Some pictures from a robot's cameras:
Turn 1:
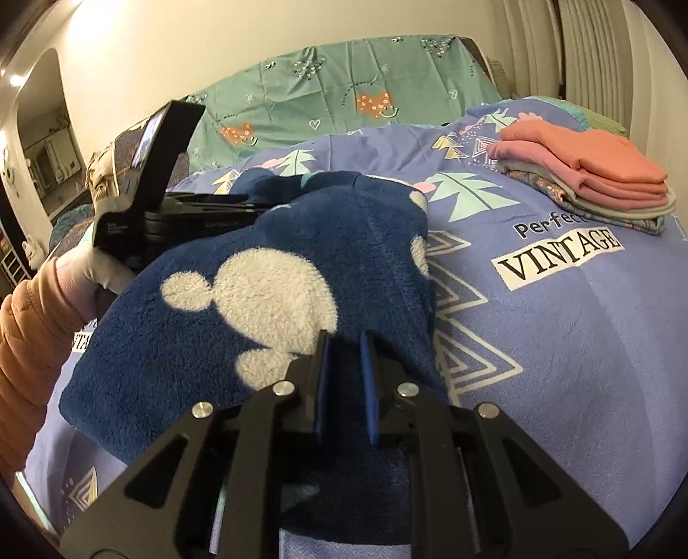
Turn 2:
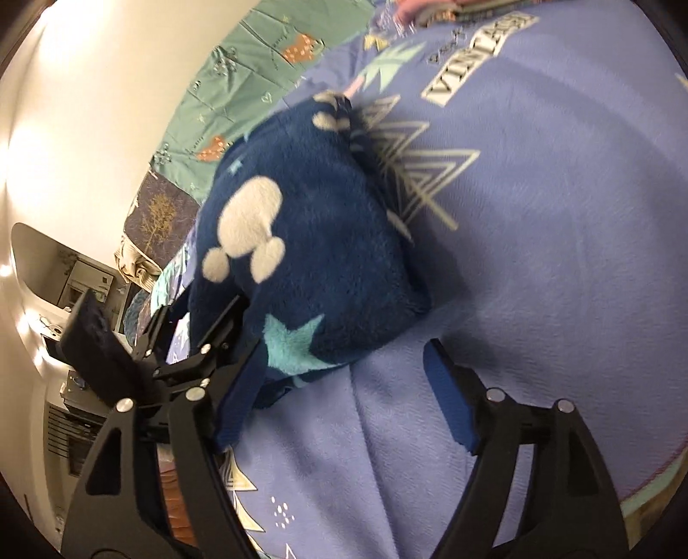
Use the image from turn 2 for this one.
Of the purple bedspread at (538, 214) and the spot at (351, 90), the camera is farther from the spot at (351, 90).
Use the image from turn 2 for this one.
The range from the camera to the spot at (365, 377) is six inches.
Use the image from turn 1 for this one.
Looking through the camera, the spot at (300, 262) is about five inches away.
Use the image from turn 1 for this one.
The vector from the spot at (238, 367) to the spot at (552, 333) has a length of eight inches.
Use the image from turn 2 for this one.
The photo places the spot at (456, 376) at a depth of three inches.
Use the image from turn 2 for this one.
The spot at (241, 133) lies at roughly thirty-eight inches from the camera.
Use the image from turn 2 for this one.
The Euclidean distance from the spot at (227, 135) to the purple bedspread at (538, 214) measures forty-eight inches.
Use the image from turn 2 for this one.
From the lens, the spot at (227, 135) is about thirty-eight inches away.
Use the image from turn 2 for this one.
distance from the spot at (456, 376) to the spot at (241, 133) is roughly forty-seven inches
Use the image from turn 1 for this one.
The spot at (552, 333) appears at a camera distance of five inches.
